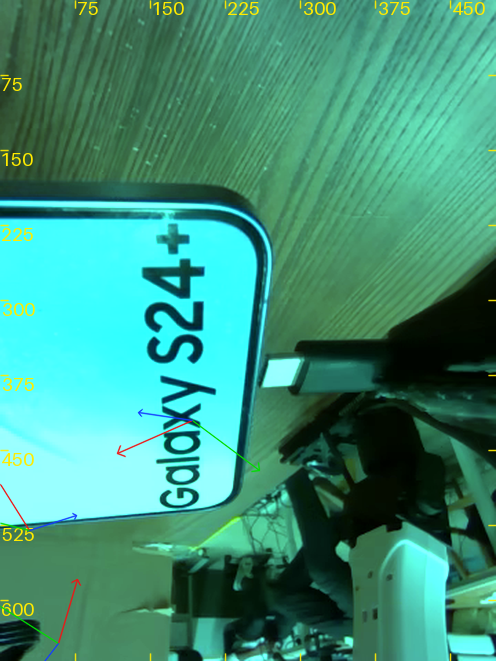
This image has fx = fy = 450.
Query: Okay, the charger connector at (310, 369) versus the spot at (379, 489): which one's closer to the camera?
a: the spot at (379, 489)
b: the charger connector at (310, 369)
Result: b
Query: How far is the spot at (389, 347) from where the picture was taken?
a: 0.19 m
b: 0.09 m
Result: b
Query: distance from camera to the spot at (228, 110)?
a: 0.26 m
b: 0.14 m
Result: a
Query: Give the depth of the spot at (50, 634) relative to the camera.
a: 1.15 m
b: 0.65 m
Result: b
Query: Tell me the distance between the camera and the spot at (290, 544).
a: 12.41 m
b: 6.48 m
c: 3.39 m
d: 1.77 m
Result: c
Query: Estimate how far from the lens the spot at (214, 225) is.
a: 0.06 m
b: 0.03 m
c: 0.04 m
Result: a
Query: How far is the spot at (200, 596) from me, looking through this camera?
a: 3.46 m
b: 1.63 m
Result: a
